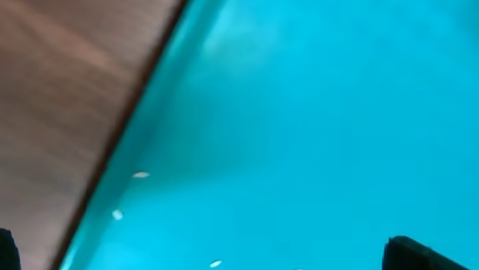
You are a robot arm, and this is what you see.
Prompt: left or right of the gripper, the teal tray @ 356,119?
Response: right

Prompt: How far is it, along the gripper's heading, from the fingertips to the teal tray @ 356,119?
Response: 13 cm

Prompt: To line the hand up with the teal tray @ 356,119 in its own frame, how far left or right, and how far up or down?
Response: right 9 cm and down 3 cm

